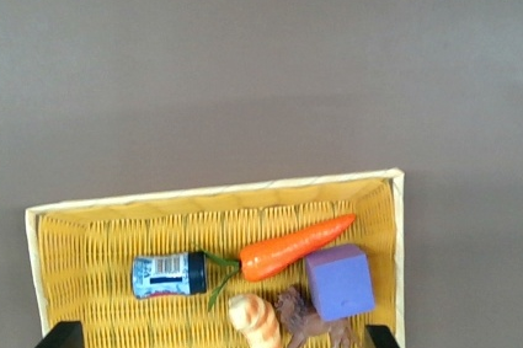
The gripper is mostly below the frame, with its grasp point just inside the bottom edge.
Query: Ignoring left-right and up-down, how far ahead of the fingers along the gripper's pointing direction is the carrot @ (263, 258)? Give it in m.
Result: Approx. 0.351 m.
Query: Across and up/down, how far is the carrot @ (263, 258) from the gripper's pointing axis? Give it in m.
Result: 0.018 m to the right, 0.088 m down.
